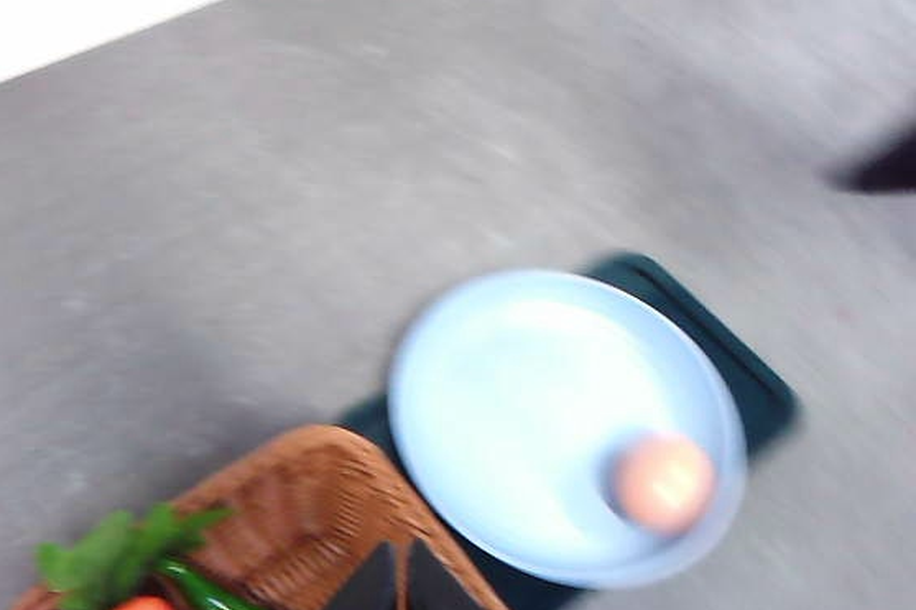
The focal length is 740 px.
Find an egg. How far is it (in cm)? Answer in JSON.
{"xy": [665, 475], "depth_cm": 42.1}
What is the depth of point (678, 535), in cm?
42.8
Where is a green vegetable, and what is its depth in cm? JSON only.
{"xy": [99, 571], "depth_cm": 34.1}
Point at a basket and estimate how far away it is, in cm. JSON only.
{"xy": [318, 497], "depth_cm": 40.6}
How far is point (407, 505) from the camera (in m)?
0.372
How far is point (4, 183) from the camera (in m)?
0.552
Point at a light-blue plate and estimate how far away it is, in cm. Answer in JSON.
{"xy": [530, 374], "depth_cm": 48.9}
